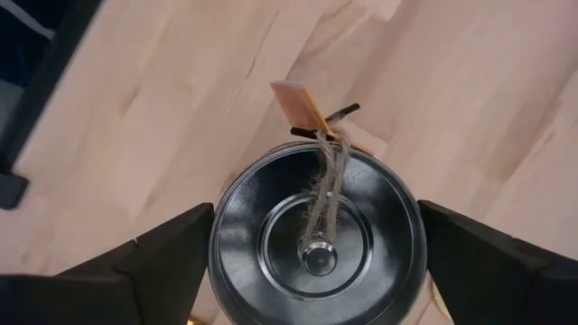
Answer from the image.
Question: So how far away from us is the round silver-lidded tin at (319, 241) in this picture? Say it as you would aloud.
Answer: nine centimetres

